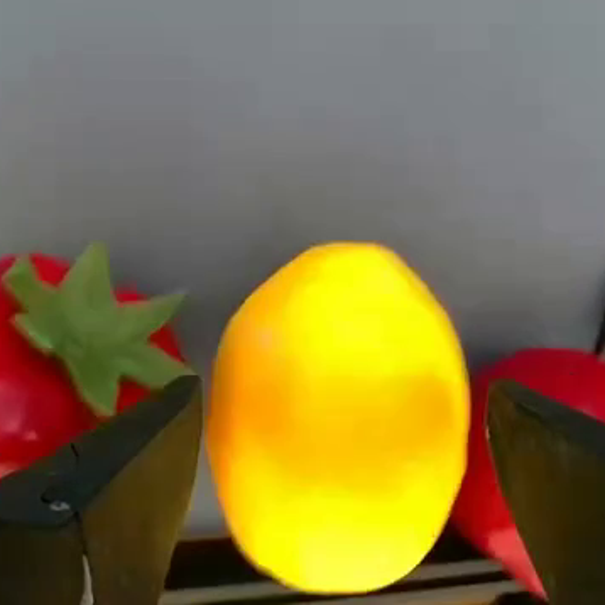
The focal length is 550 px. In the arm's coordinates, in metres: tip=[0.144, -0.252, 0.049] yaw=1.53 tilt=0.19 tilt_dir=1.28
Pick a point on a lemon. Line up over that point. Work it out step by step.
Lemon: at (335, 411)
Where the gripper would land: (327, 402)
Gap right in the picture ≈ 0.001 m
Gap up in the picture ≈ 0.000 m
Picture right, in the arm's axes = (cos(yaw), sin(yaw)) = (cos(1.53), sin(1.53)) = (0.041, 0.999)
Picture up, in the arm's axes = (-sin(yaw), cos(yaw)) = (-0.999, 0.041)
Move = gap right × picture right + gap up × picture up = 0.001 × (0.041, 0.999) + 0.000 × (-0.999, 0.041) = (0.000, 0.001) m
New position = tip + move = (0.144, -0.252) + (0.000, 0.001) = (0.144, -0.251) m
Length of the move = √(0.000² + 0.001²) = 0.001 m
Lined up to begin with (within 0.02 m)? 0.001 < 0.02, so yes
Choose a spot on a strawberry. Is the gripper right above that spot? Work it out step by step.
Strawberry: at (9, 384)
Where the gripper would land: (327, 402)
Gap right in the picture ≈ -0.060 m
Gap up in the picture ≈ 0.007 m
Picture right, in the arm's axes = (cos(yaw), sin(yaw)) = (cos(1.53), sin(1.53)) = (0.041, 0.999)
Picture up, in the arm's axes = (-sin(yaw), cos(yaw)) = (-0.999, 0.041)
Move = gap right × picture right + gap up × picture up = -0.060 × (0.041, 0.999) + 0.007 × (-0.999, 0.041) = (-0.009, -0.060) m
New position = tip + move = (0.144, -0.252) + (-0.009, -0.060) = (0.135, -0.312) m
Length of the move = √((-0.009)² + (-0.060)²) = 0.061 m
Lined up (within 0.02 m)? 0.061 ≥ 0.02, so no
